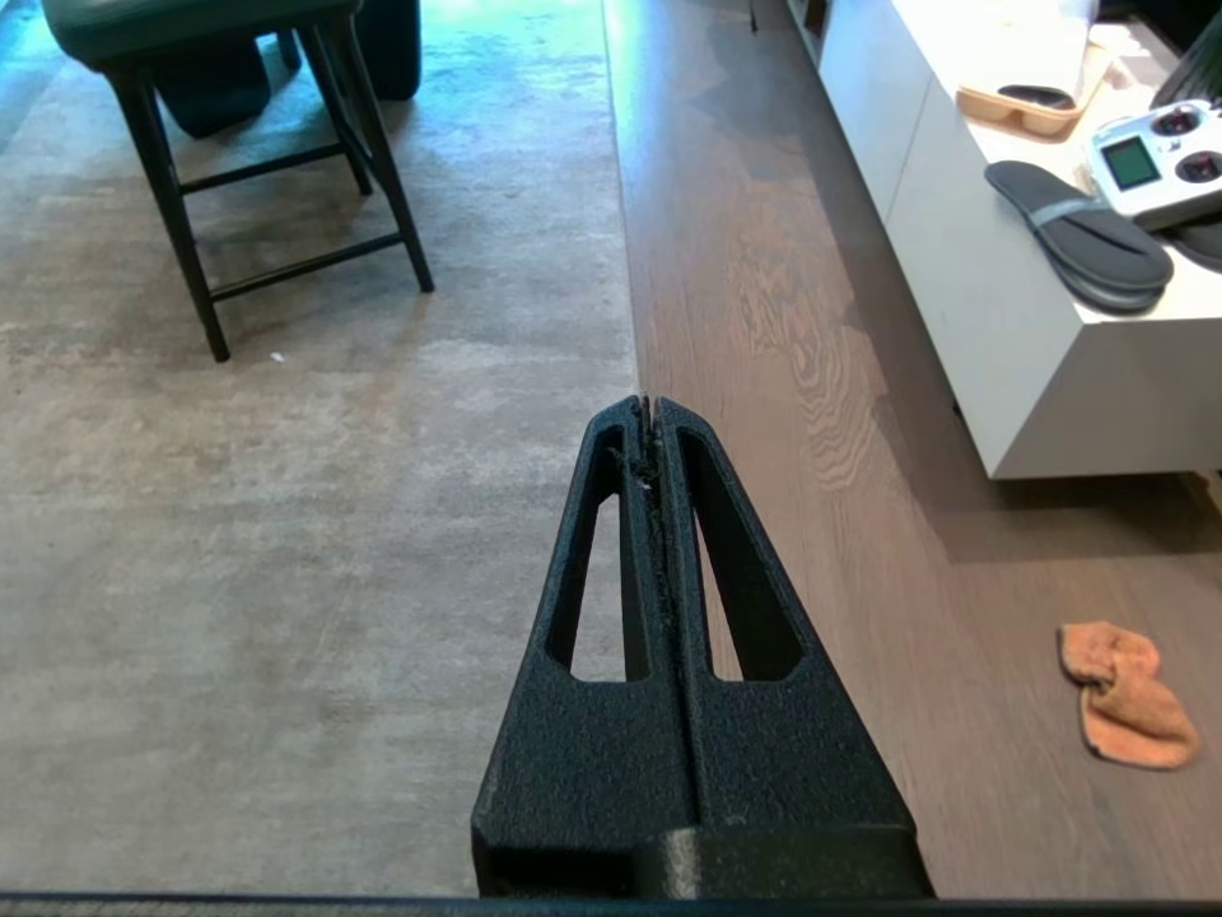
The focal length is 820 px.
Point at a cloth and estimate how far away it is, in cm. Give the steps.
Position in the image: (1138, 727)
Edges: (1081, 716), (1157, 679)
Size in pixels = sqrt((1157 - 1081)^2 + (716 - 679)^2) = 85 px
True size: about 10.6 cm
Distance = focal length * true size / size in pixels = 820 * 10.6 / 85 = 102.3 cm
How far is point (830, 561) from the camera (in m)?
1.203
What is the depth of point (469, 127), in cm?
194.5
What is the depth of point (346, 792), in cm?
103.0
